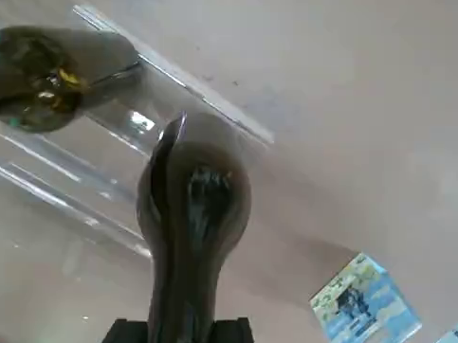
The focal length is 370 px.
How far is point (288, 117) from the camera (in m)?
0.492
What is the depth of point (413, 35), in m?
0.447
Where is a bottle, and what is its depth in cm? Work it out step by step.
Position in the image: (34, 77)
Edges: (12, 26), (21, 129)
Size in the image = sqrt((21 - 12)^2 + (129 - 26)^2) = 103 px
Actual size ≈ 6.8 cm
Depth = focal length * actual size / size in the image = 370 * 6.8 / 103 = 24.4 cm
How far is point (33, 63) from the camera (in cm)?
23.6
